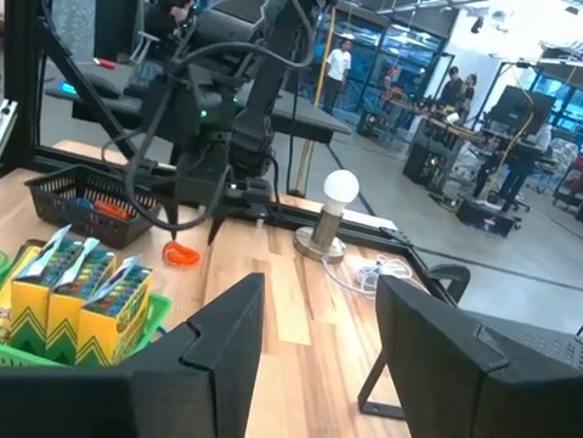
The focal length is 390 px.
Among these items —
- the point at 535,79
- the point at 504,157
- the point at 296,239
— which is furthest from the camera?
the point at 535,79

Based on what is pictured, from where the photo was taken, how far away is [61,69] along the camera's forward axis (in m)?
0.604

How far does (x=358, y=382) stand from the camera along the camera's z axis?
1.447 feet

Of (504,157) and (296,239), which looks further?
(504,157)

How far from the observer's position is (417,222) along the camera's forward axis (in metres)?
3.701

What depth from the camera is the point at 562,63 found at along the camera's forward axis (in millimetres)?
4291

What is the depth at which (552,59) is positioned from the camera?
4374 mm

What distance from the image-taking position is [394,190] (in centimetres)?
448.2

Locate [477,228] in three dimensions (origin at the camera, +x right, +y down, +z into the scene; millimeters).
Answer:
(1966, 96, 4135)

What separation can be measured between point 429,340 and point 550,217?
20.074ft

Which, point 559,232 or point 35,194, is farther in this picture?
point 559,232

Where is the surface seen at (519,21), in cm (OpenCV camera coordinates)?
(256.6, -222.4, 440.5)

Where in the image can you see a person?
(333,71)

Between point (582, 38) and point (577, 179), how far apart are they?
1582 mm

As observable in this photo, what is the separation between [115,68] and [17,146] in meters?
0.759

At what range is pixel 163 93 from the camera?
386 mm

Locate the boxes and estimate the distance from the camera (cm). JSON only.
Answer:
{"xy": [74, 297], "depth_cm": 29.1}

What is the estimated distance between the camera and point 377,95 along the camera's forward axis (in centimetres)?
492.3

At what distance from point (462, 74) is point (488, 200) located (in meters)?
1.623
